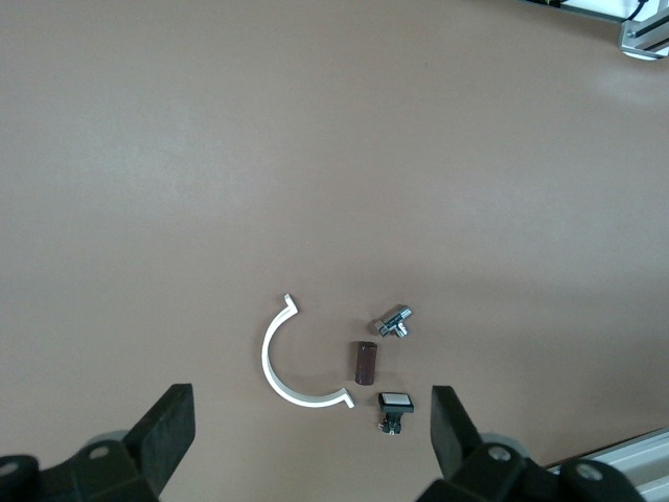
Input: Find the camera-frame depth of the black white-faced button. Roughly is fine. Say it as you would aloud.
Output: Sixty-three centimetres
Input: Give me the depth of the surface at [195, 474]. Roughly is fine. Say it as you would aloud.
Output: Sixty-three centimetres
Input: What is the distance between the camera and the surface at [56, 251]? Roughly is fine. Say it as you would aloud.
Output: Fifty-eight centimetres
